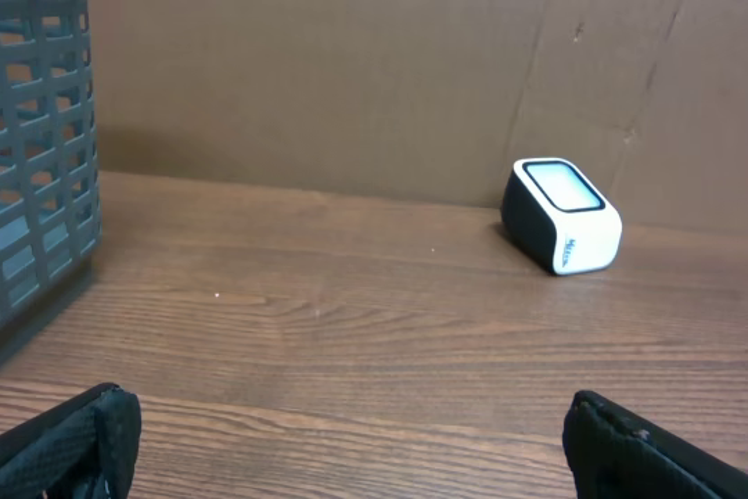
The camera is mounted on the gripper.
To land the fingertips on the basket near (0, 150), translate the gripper 21.1 centimeters to the left, 0.8 centimeters up and 19.8 centimeters forward.
